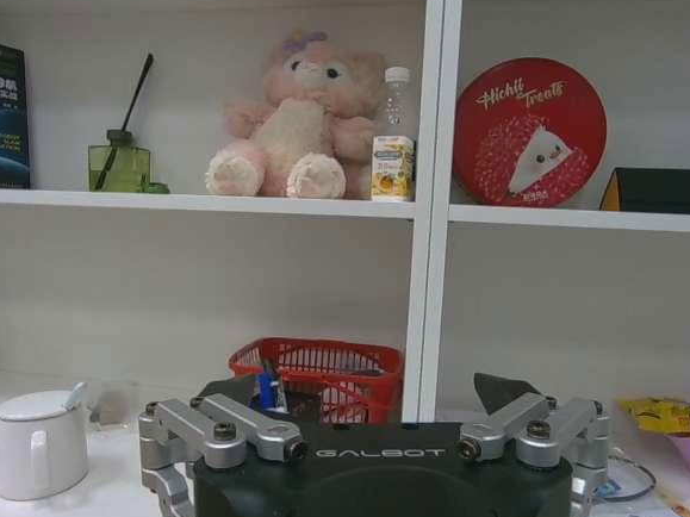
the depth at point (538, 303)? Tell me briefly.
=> 29.5 in, roughly.
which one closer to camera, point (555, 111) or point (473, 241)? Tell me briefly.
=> Looks like point (555, 111).
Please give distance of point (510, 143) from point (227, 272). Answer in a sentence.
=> My estimate is 19.8 in.
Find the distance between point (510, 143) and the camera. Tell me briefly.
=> Estimated at 26.3 in.
